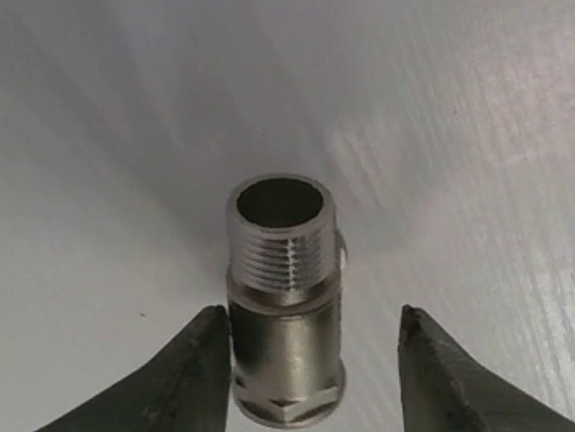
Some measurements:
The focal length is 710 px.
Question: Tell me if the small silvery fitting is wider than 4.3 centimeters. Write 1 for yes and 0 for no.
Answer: 0

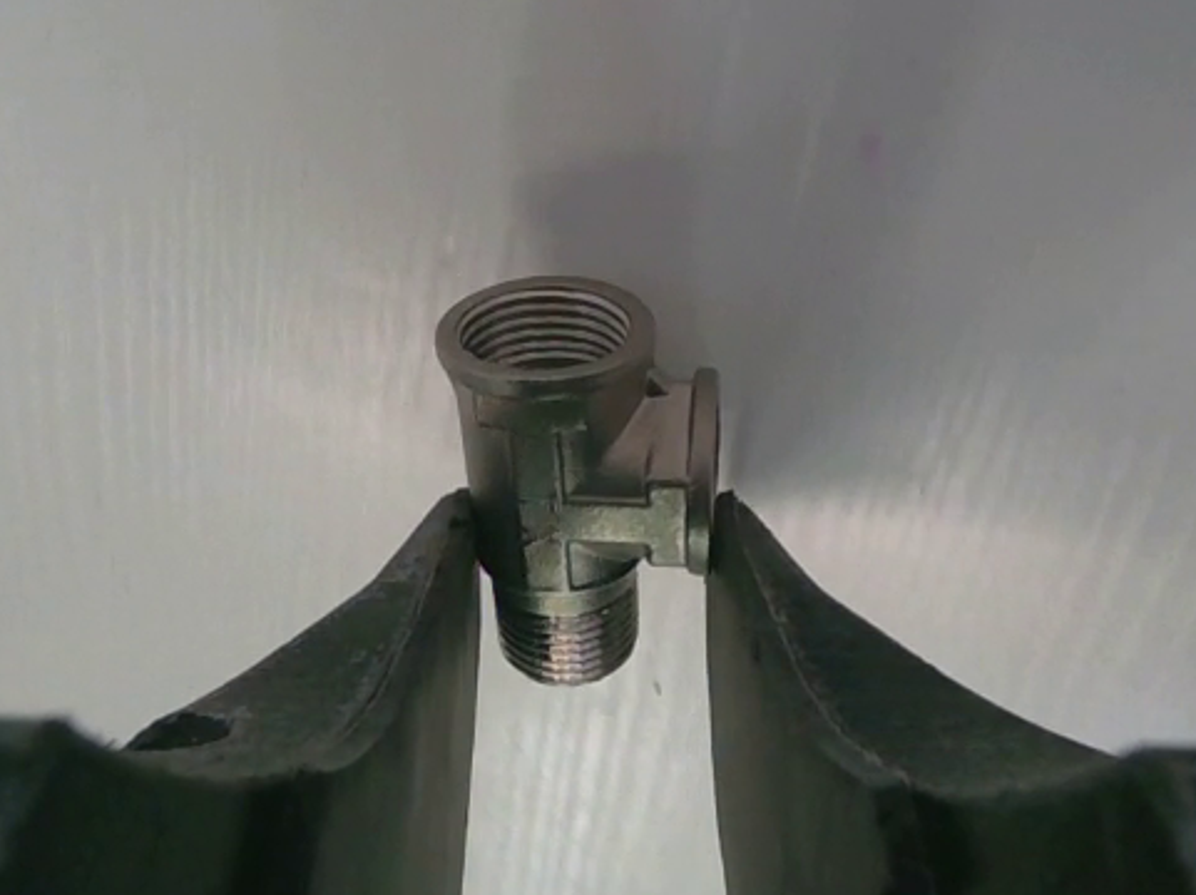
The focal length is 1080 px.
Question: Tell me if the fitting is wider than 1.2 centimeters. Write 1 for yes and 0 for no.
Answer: 1

